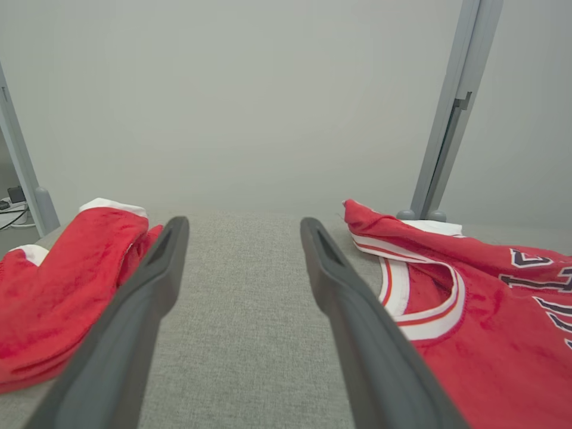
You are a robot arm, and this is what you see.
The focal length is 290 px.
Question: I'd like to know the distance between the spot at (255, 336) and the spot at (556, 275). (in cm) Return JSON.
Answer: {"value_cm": 26.6}

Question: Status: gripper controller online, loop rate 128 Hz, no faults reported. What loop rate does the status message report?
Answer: 128 Hz

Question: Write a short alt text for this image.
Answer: A two-fingered gripper hovers over a grey surface with red fabric items on either side.

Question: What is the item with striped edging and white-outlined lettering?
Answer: It is a red sports jersey with red and white striped trim.

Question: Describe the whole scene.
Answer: Two dark gripper fingers reach over a grey, fabric-textured surface. A folded red cloth item with white parts lies on the left, and a red garment with striped trim and lettering lies on the right. Behind them is a plain pale wall or panel with metal posts at the sides.

